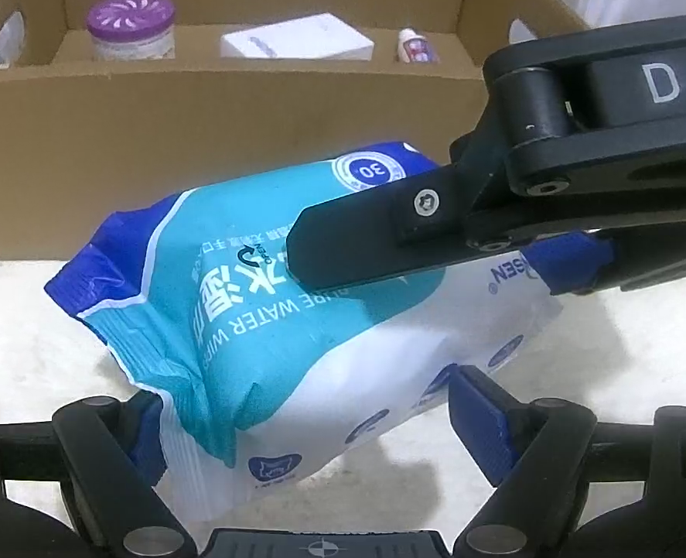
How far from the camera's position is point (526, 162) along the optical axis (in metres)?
0.071

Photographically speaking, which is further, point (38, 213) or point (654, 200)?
point (38, 213)

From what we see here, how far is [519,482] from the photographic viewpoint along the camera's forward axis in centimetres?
7.7

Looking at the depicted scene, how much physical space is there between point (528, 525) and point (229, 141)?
0.199m

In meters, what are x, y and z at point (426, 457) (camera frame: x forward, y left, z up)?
(0.219, -0.033, -0.072)

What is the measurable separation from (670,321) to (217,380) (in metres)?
0.274

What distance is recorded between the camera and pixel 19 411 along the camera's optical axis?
0.700 feet

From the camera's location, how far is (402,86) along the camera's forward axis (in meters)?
0.217

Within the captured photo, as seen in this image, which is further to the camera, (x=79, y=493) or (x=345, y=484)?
(x=345, y=484)

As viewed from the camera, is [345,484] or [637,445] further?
[345,484]

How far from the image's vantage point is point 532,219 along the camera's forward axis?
8.6 cm

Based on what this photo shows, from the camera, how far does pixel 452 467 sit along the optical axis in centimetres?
21.7

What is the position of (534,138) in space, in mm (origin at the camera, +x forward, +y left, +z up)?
(72, -26, 19)

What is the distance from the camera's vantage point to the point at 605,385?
0.834 feet

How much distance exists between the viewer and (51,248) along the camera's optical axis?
259 mm

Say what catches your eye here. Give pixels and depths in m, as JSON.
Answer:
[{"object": "cardboard box", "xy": [201, 161], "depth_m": 0.234}]

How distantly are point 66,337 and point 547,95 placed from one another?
23.6 cm

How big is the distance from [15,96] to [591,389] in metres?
0.285
